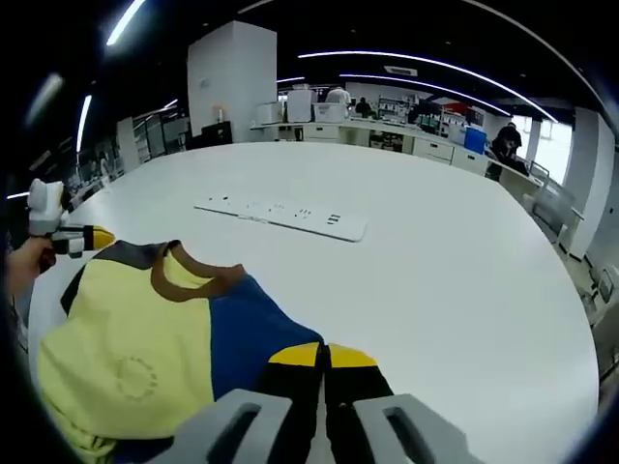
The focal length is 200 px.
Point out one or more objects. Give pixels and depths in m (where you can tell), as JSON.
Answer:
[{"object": "garment", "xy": [145, 338]}, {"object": "table", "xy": [445, 290], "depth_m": 0.171}, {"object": "white power strip", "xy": [280, 215], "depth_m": 0.279}]

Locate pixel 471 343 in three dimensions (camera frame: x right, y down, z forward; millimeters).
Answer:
(128, 80, 122)

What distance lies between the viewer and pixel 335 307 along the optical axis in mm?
162

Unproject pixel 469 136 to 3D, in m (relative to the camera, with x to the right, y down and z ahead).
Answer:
(1.518, -1.127, 1.405)

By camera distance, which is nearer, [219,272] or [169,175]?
[219,272]

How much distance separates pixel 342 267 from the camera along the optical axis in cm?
20.0

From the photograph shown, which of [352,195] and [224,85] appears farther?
[224,85]

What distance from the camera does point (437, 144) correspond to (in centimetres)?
147.1

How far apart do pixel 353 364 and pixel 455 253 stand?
0.677 feet

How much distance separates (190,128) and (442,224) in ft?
10.093

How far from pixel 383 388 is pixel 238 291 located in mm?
139

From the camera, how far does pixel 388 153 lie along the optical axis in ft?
2.089

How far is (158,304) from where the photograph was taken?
146mm

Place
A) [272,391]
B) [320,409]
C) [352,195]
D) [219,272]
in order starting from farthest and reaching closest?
1. [352,195]
2. [219,272]
3. [320,409]
4. [272,391]

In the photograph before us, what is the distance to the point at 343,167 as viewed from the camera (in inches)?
18.16

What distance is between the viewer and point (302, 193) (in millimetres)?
337

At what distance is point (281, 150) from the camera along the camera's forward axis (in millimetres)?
648

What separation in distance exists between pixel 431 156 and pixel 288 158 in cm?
163.5
